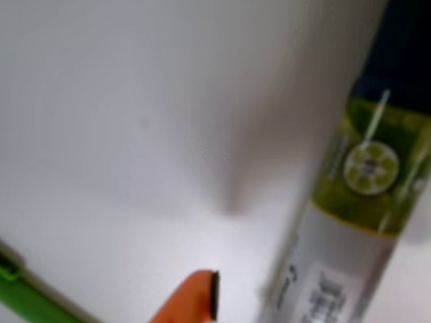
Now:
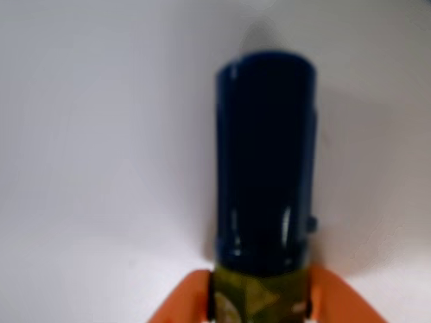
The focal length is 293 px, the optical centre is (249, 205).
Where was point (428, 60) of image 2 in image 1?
out of view
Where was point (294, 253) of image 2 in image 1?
on the gripper
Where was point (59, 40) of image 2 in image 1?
out of view
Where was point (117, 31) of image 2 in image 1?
out of view
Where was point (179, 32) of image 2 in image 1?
out of view
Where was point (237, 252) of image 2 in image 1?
moved
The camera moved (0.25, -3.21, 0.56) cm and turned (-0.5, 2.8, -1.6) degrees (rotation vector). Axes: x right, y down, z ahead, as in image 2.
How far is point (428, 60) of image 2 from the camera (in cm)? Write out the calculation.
Same point in image 1: out of view, so can't triangulate
Depth ~ 9.8 cm
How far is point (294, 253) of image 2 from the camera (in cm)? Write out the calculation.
Same point in image 1: it moves with the camera, so can't triangulate
Depth ~ 8.1 cm
